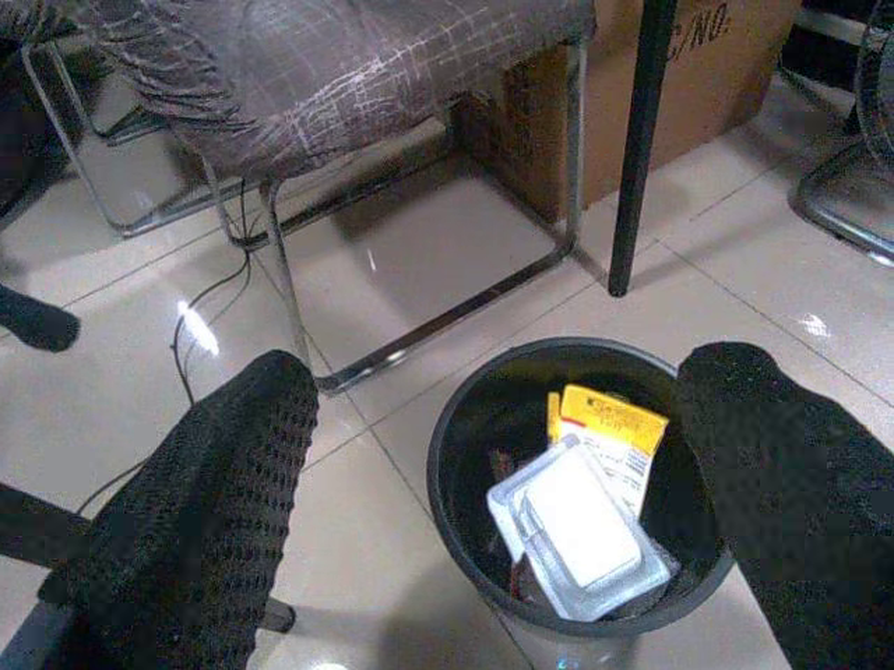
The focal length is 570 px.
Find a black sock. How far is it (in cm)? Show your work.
Location: (45, 327)
Edge pixels: (26, 342), (41, 303)
Size in pixels = sqrt((41 - 26)^2 + (342 - 303)^2) = 42 px
Real size ≈ 7.0 cm
Depth = focal length * real size / size in pixels = 570 * 7.0 / 42 = 95.0 cm
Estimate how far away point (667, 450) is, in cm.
55.9
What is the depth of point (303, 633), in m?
0.675
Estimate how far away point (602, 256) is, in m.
0.951
